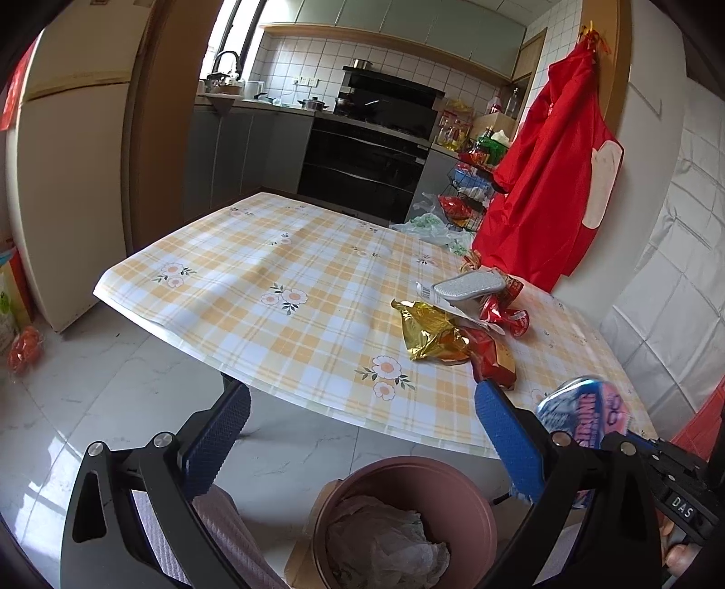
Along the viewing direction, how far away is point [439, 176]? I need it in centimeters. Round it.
Close to 187 cm.

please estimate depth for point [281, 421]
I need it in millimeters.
I'd estimate 738 mm.

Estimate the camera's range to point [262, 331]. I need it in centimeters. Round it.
The camera is 34 cm from point [262, 331].

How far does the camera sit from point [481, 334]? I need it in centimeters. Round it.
Point [481, 334] sits about 38 cm away.

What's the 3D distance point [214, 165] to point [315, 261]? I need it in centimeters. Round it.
Roughly 136 cm in a straight line.

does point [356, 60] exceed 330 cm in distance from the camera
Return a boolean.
false

